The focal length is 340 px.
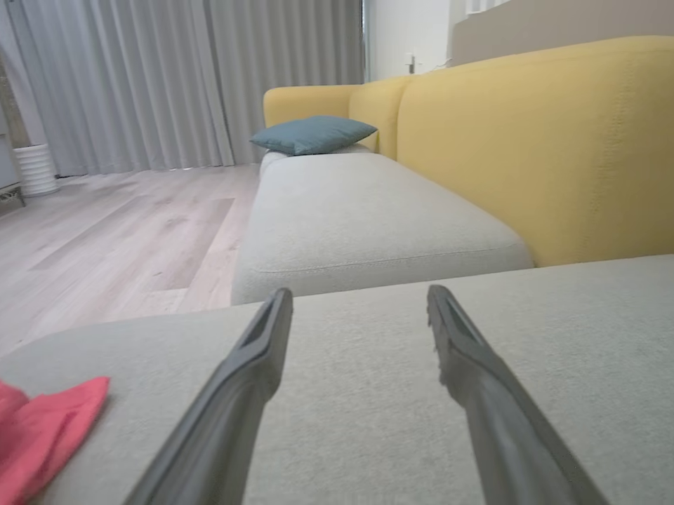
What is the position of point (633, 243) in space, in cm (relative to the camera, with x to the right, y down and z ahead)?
(52.3, -1.8, 56.1)

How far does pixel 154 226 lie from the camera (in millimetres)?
1880

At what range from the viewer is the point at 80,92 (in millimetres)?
3201

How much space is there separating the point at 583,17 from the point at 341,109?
1955 mm

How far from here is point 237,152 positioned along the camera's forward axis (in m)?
3.591

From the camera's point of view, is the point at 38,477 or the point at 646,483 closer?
the point at 646,483

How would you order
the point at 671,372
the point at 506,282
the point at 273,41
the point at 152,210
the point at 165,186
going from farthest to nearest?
the point at 273,41, the point at 165,186, the point at 152,210, the point at 506,282, the point at 671,372

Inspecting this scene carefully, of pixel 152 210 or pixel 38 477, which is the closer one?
pixel 38 477

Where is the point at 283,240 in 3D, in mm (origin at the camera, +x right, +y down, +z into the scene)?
(-97, -22, 637)

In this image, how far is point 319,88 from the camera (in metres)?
2.685

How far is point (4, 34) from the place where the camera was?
110.46 inches

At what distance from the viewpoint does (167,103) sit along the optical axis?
3.313 metres

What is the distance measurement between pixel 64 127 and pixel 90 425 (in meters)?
4.052

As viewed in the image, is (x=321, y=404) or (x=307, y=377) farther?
(x=307, y=377)

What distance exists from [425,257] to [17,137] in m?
3.366

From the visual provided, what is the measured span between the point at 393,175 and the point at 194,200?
1.712 metres

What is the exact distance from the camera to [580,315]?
32.2 centimetres

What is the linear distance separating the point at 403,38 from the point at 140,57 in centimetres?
238.5

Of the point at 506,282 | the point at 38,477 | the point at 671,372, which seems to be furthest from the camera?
the point at 506,282

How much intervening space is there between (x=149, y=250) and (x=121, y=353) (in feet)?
4.526

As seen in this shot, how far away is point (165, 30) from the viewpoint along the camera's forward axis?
10.139 ft

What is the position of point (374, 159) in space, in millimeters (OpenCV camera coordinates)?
(153, -373, 1386)

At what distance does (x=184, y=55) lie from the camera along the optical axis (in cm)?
318.0
